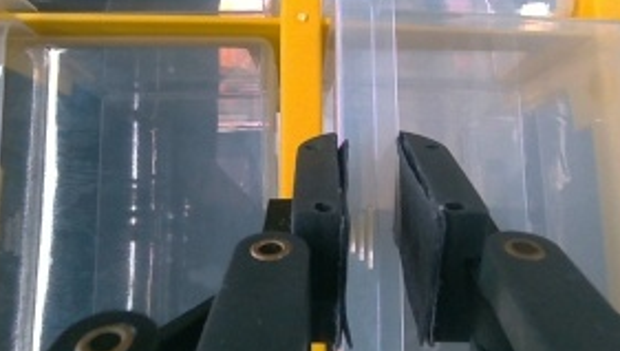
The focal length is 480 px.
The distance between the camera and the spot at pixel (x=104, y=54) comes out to 14.5 cm.
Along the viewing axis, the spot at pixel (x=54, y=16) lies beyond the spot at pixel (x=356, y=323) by 4.1 cm.
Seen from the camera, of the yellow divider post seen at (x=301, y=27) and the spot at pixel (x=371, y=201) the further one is the yellow divider post seen at (x=301, y=27).
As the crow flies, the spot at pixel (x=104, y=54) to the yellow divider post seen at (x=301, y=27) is 6.1 cm.
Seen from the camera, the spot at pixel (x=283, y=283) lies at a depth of 6.7 cm.
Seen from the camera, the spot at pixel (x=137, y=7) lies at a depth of 14.0 cm.
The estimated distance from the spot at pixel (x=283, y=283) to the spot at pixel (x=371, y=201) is 3.7 cm.
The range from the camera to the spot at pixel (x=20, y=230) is 13.4 cm.
